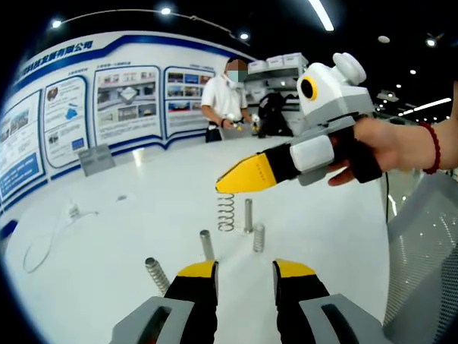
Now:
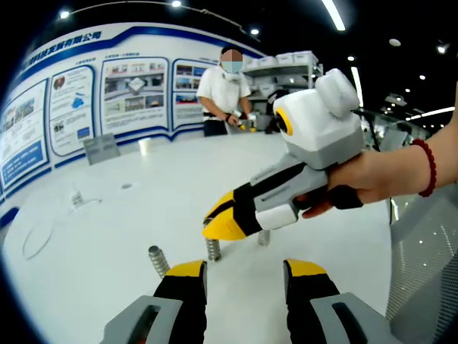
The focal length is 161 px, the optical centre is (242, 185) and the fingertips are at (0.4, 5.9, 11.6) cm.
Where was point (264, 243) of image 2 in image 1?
[259, 250]
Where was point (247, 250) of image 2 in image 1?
[243, 256]
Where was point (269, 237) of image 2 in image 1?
[264, 243]
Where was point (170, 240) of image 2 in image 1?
[167, 250]
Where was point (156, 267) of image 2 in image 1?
[154, 278]
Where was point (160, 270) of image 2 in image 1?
[158, 281]
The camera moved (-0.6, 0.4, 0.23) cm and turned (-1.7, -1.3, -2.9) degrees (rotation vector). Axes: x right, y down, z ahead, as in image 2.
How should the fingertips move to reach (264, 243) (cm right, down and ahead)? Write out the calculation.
Match in image 1: (259, 250)
Lens distortion: small
With the camera's turn undone = (259, 250) rotated by (1.7, 1.3, 2.9) degrees = (259, 246)
Disparity in x = 259 - 264 = -5 px, too small to triangulate
Depth by eye: about 21.7 cm
Right of the camera: about 3.1 cm
Down from the camera: about 8.2 cm
Offset = (right, down, depth) - fingertips = (3.1, 8.2, 21.7) - (0.4, 5.9, 11.6) = (2.7, 2.3, 10.1) cm
Would the fingertips close on that exact spot? no
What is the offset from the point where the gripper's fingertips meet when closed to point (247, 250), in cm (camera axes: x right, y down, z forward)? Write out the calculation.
Match in image 1: (243, 256)
Lens distortion: small
With the camera's turn undone = (243, 256) rotated by (1.7, 1.3, 2.9) degrees = (243, 250)
Disparity in x = 243 - 247 = -4 px, too small to triangulate
Depth by eye: about 21.0 cm
Right of the camera: about 0.7 cm
Down from the camera: about 8.9 cm
Offset = (right, down, depth) - fingertips = (0.7, 8.9, 21.0) - (0.4, 5.9, 11.6) = (0.3, 3.0, 9.4) cm
Would the fingertips close on that exact spot? no
